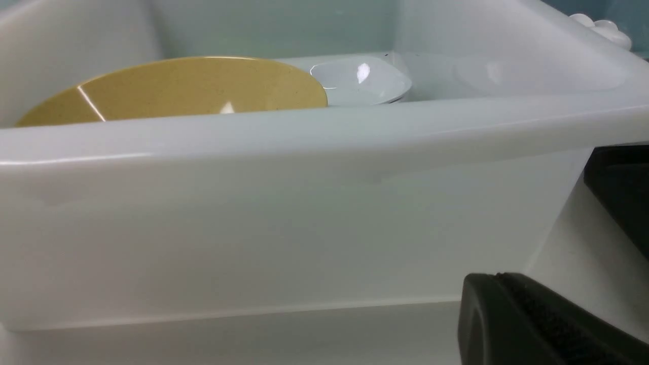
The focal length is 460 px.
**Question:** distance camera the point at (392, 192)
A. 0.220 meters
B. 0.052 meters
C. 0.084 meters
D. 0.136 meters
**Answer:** A. 0.220 meters

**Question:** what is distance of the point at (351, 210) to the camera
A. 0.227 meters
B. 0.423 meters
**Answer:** A. 0.227 meters

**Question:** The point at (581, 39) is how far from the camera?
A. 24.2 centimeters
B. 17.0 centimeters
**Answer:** A. 24.2 centimeters

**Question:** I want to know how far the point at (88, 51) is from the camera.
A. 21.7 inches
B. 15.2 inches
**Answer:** B. 15.2 inches

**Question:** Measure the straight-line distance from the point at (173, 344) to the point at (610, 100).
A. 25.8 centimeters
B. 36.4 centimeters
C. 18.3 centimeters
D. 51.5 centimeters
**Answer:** A. 25.8 centimeters

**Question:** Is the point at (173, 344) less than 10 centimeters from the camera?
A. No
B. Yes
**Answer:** A. No

